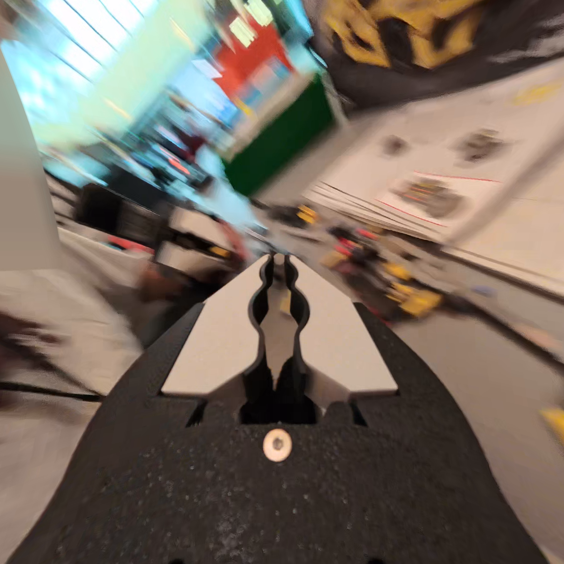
[request] quick q: the point at (151,68) farther from cam than the point at (300,161)?
A) Yes
B) No
[reply] A) Yes
[request] If you measured from the camera, would the point at (498,378) or the point at (376,251) be closer?
A) the point at (376,251)
B) the point at (498,378)
[reply] B) the point at (498,378)
[request] Which is closer to the camera if you compare the point at (208,155) and the point at (47,389)?
A) the point at (47,389)
B) the point at (208,155)
[reply] A) the point at (47,389)
